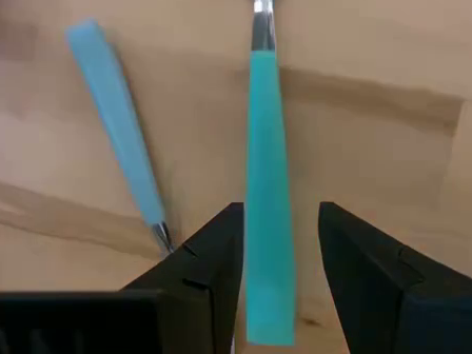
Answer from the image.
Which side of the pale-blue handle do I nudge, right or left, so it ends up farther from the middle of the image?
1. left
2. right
2
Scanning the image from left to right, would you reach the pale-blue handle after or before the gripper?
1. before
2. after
1
